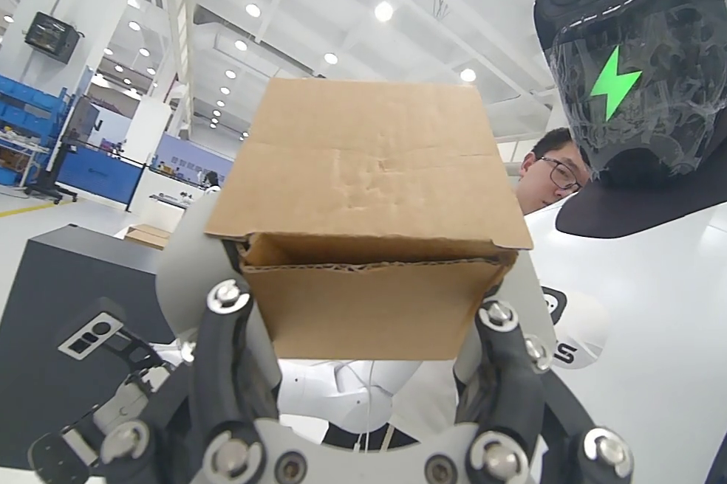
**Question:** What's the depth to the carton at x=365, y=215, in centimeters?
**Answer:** 9.6

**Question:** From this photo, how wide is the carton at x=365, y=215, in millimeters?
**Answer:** 86

